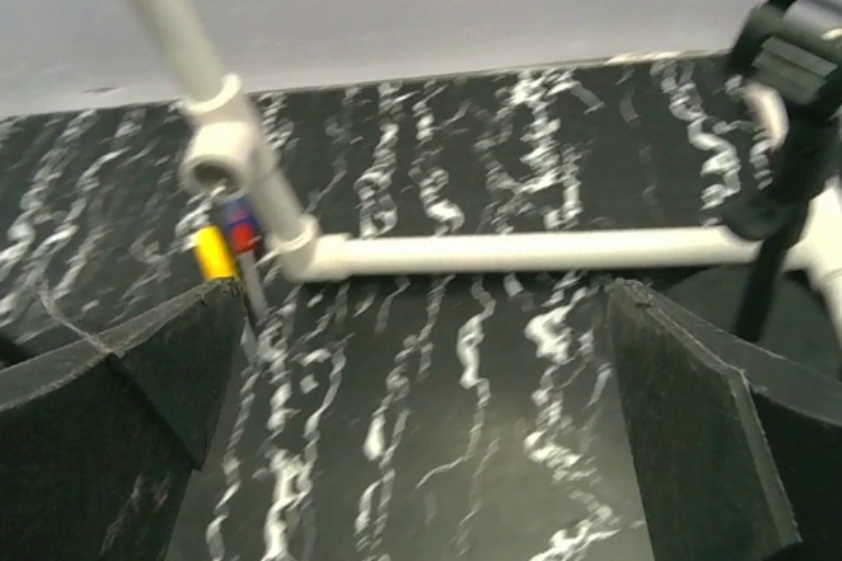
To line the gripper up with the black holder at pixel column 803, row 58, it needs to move fourteen centimetres right.
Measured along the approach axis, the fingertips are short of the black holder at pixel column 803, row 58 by eleven centimetres.
